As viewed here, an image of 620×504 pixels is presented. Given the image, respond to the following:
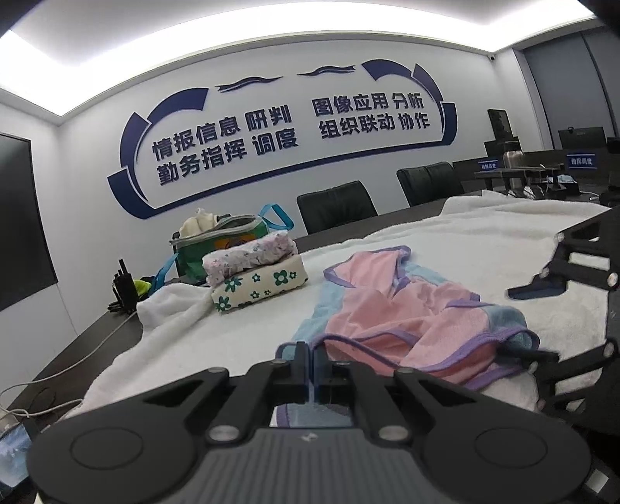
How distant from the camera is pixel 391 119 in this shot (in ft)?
9.091

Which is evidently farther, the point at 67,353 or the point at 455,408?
the point at 67,353

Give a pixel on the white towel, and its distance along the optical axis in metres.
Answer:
[217,333], 0.422 metres

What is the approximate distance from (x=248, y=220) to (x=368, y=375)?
2.547 feet

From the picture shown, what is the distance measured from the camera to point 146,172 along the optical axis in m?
2.343

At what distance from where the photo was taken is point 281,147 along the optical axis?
2.602 meters

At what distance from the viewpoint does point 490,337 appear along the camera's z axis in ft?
0.558

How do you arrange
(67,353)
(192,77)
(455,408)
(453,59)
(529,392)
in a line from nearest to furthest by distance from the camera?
1. (455,408)
2. (529,392)
3. (67,353)
4. (192,77)
5. (453,59)

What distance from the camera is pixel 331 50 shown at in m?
2.431

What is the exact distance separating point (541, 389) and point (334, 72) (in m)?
3.317

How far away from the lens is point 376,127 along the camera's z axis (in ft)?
9.041

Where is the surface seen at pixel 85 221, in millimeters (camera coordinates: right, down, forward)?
(-2283, -603, 2244)

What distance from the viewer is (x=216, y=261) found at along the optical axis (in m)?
0.491

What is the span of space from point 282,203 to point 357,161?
2.988 feet

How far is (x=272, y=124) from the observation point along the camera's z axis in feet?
8.292

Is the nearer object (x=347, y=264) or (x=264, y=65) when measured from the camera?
(x=347, y=264)

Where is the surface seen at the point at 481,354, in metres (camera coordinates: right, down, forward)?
(0.119, 0.051, 0.170)

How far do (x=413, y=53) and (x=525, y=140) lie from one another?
208.5cm
